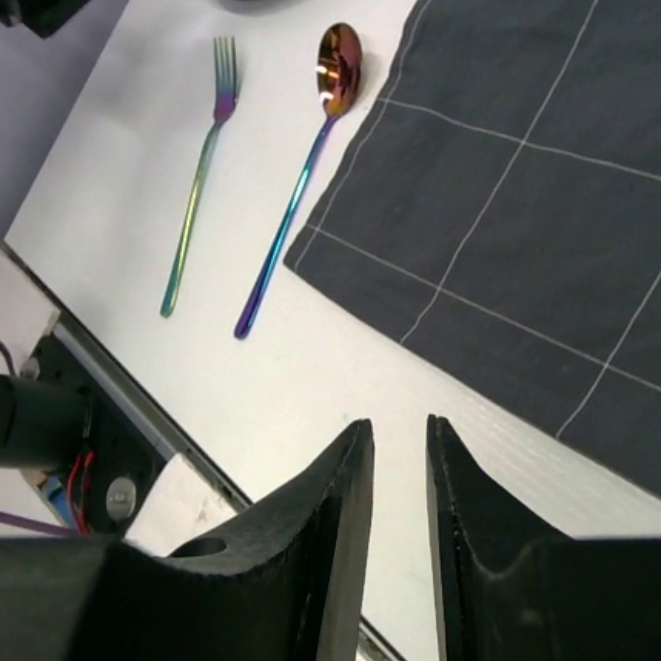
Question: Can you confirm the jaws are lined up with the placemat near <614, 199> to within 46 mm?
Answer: no

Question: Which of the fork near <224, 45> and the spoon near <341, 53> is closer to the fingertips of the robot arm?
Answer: the spoon

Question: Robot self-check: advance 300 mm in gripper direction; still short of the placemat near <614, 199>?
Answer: no

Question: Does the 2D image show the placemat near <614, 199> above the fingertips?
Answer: yes

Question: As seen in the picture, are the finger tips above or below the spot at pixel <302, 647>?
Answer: above

